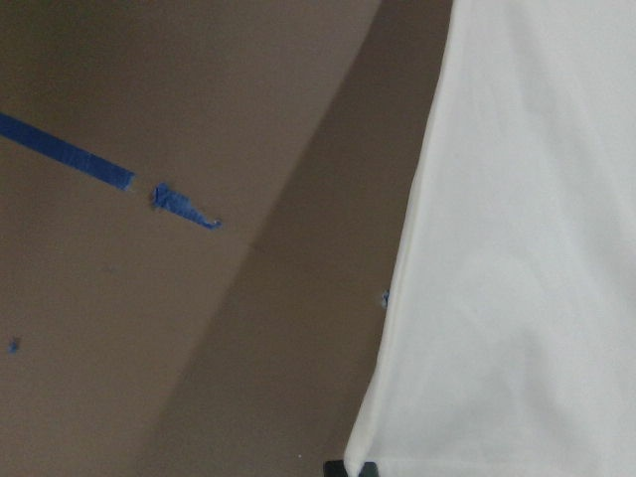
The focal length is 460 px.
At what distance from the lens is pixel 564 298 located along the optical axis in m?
0.269

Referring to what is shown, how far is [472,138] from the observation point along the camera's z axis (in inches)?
10.33

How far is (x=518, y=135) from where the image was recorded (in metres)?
0.267

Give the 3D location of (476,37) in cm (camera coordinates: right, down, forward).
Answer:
(8.7, -11.3, 25.5)

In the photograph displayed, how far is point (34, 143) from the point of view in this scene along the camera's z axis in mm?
220

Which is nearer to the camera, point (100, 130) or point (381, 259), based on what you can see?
point (100, 130)

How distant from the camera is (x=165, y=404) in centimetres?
24.2

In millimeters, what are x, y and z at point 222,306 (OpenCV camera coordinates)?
(-51, 34, 244)

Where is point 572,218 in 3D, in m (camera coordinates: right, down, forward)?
(0.150, -0.014, 0.271)

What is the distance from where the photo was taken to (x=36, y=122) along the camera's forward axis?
22.0 cm

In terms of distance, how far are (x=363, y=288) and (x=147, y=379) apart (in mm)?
123

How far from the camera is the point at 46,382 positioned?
0.231 meters

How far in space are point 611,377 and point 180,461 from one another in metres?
0.252

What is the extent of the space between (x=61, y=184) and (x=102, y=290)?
5.6cm

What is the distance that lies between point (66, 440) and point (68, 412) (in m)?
0.015

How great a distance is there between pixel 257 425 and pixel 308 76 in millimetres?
190

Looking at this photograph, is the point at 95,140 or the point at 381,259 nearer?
the point at 95,140

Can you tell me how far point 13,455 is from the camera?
23.2 cm

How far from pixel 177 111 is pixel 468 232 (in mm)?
168

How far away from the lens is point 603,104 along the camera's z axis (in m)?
0.271

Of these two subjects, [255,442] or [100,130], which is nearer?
[100,130]
